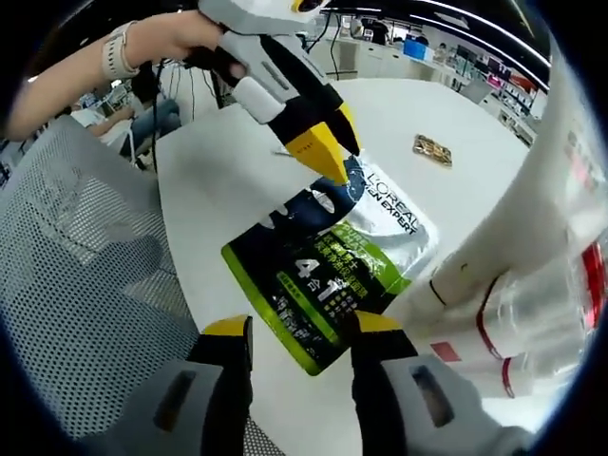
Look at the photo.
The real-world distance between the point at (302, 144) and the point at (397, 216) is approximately ten centimetres.
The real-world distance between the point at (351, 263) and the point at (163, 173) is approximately twenty-four centimetres.
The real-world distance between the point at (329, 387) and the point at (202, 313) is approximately ten centimetres.
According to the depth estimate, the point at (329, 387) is nine centimetres from the camera.
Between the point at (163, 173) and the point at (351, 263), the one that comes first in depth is the point at (351, 263).
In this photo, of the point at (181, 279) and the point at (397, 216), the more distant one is the point at (397, 216).
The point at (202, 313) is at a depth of twelve centimetres.
